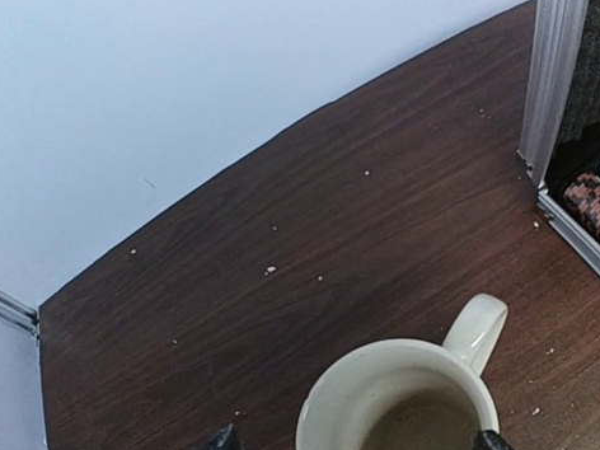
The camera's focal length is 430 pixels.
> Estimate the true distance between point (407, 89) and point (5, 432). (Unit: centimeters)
65.9
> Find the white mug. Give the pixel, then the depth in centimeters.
(327, 423), 19.8 cm
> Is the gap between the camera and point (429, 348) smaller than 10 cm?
nope
